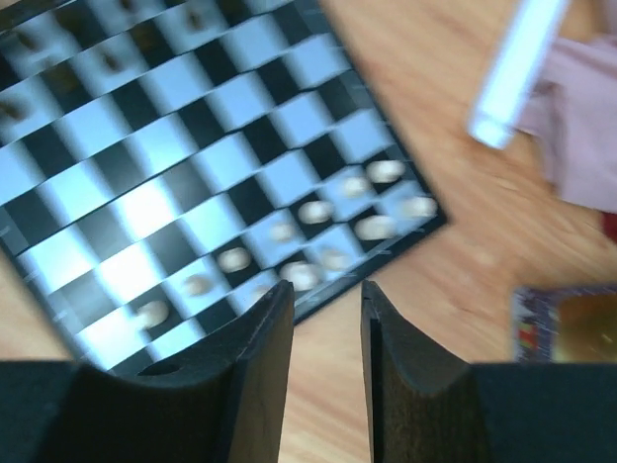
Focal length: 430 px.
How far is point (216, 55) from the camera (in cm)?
29.9
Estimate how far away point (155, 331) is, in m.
0.29
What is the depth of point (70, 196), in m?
0.28
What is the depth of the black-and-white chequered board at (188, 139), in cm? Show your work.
Actual size ≈ 26.9 cm
Opposite edges: (5, 250), (342, 47)
Apparent size = √((342 - 5)² + (250 - 47)²) = 393 px
Distance = focal length · actual size / apparent size = 430 · 26.9 / 393 = 29.4 cm
